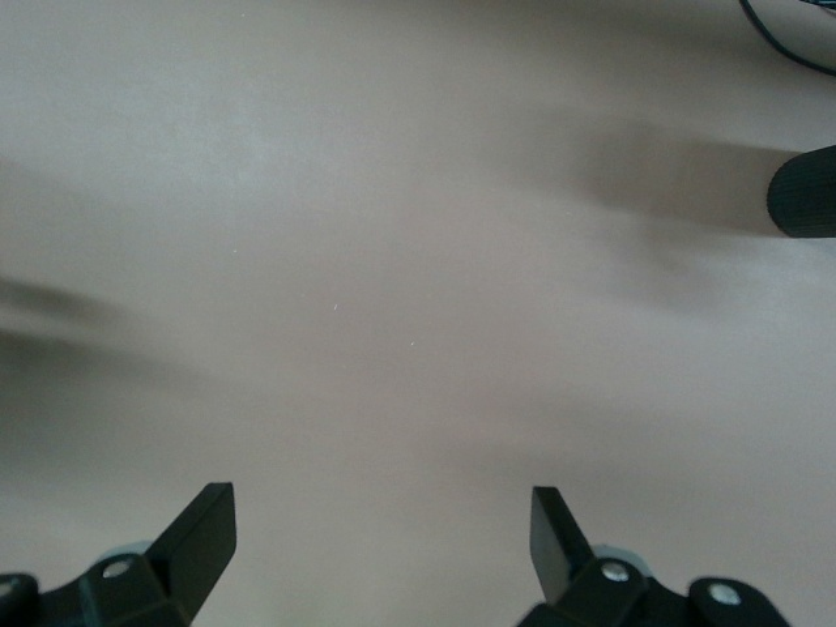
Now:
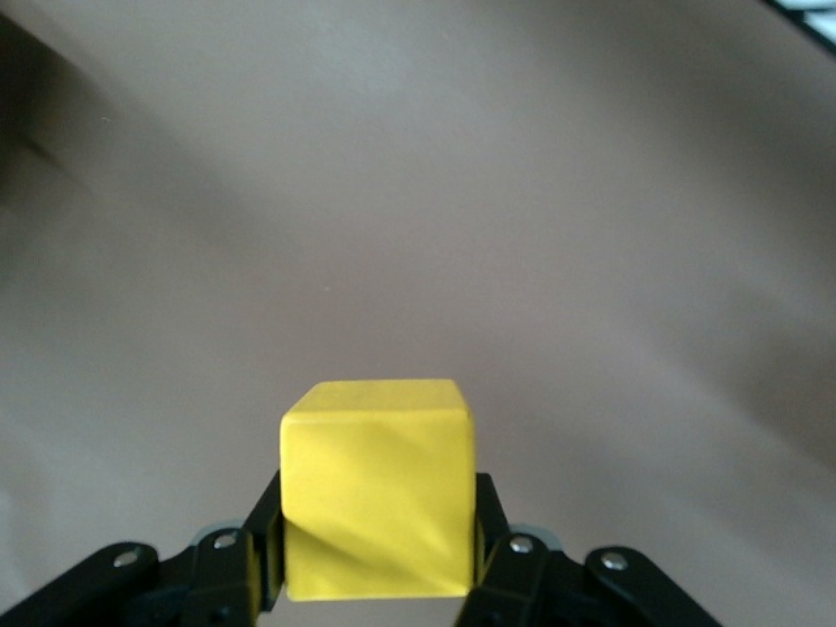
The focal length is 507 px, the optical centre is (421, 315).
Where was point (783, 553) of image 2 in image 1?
[677, 303]
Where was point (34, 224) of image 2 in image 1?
out of view
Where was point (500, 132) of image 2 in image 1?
[315, 70]
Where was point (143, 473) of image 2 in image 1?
[142, 488]
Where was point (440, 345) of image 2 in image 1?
[343, 256]
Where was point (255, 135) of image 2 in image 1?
[126, 152]
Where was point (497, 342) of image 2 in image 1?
[385, 234]
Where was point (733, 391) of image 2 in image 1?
[578, 192]
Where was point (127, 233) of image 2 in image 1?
[49, 278]
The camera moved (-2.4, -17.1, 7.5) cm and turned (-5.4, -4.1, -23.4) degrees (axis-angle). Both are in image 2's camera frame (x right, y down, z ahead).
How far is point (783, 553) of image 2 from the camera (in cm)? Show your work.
Match in image 1: (677, 303)
Lens distortion: small
Without the rotation = (677, 303) rotated by (5.4, 4.1, 23.4) degrees = (715, 369)
Shift in y = 369 - 553 = -184 px
Pixels from centre = 369 - 315 = 54 px
Depth = (focal length * move down - pixels from centre * move ahead) / shift = (507 * (-17.1) - 54 * 7.5) / (-184) = (-8669.7 - 405) / (-184) = -9074.7 / (-184) = 49.3 cm
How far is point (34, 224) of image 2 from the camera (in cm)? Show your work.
Match in image 1: out of view, so can't triangulate
Depth ≈ 53.1 cm
